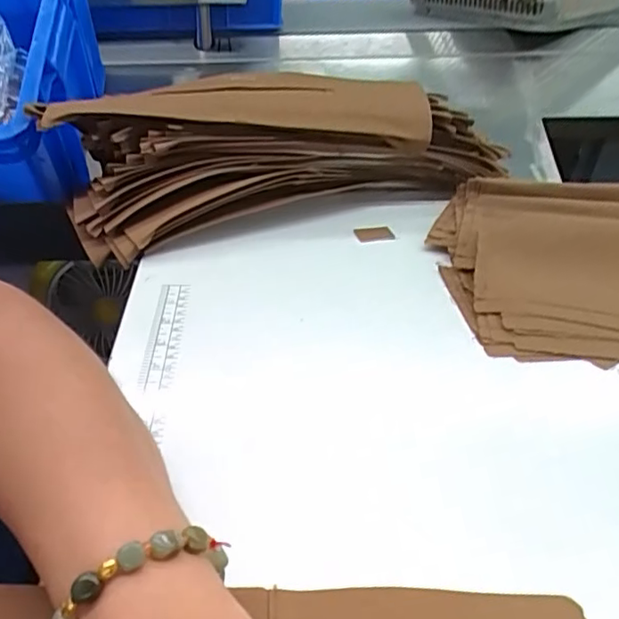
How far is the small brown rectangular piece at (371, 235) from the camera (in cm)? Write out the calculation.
Opposite edges: (355, 236), (393, 232)
True span ~ 3.4 cm
Span in pixels = sqrt((393 - 355)**2 + (236 - 232)**2) = 38 px
Focal length ~ 570 px
Distance = focal length * true span / span in pixels = 570 * 3.4 / 38 = 51.0 cm
